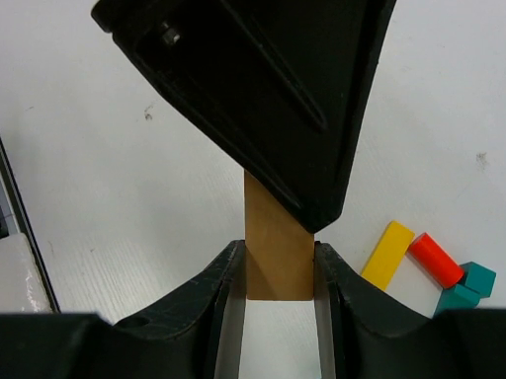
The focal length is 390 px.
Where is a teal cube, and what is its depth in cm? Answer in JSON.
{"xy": [478, 278], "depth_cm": 35.1}
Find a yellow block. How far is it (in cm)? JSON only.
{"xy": [395, 241], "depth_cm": 36.7}
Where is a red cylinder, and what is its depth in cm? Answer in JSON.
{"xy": [424, 249], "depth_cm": 35.8}
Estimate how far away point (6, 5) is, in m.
0.426
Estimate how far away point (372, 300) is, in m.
0.086
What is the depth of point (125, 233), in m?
0.360
